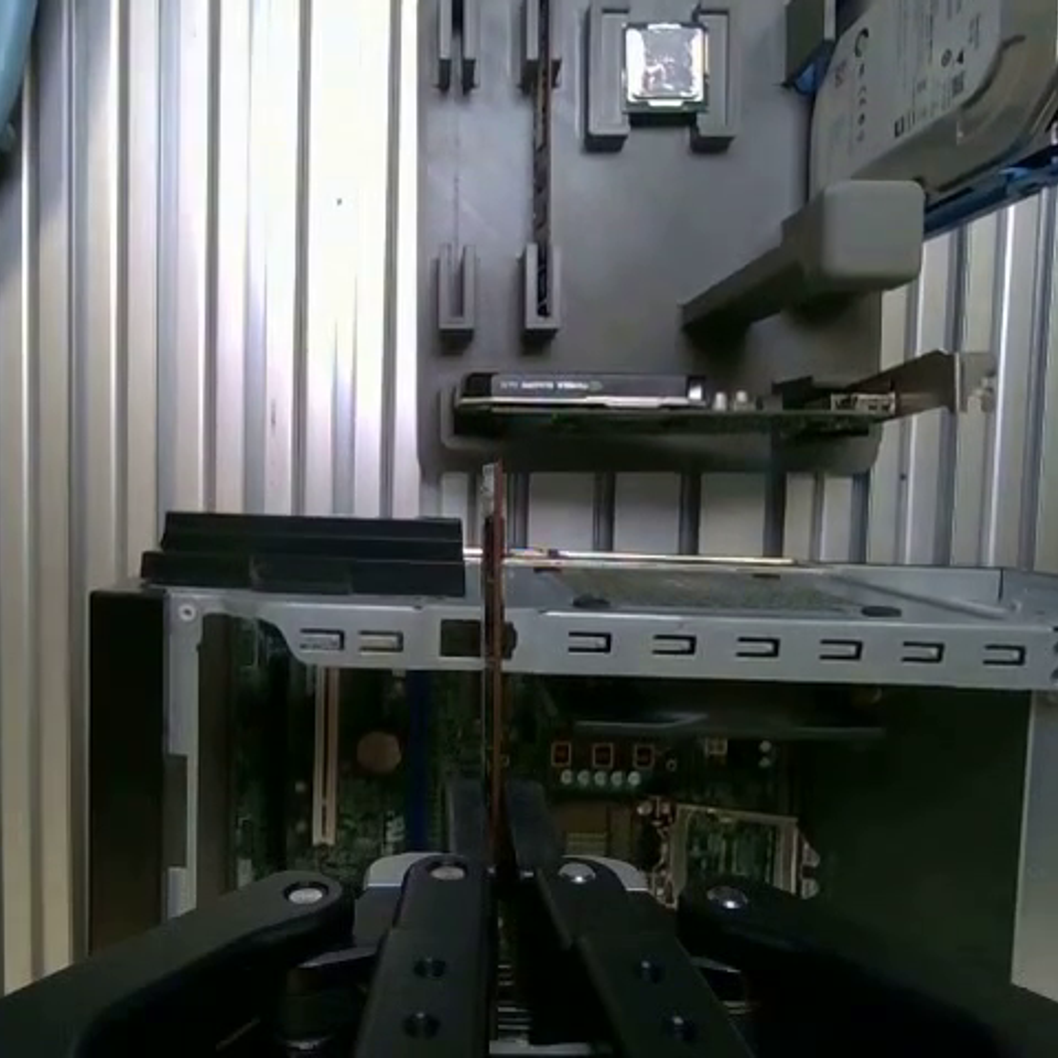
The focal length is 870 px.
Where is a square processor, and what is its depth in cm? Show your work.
Position in the image: (664, 54)
Endpoints: (624, 67), (706, 67)
Size in the image = 706 − 624 = 82 px
True size ≈ 3.5 cm
Depth = focal length × true size ÷ size in the image = 870 × 3.5 ÷ 82 = 37.1 cm
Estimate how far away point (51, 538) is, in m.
0.39
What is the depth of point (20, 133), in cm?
37.7
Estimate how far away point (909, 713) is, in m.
0.30
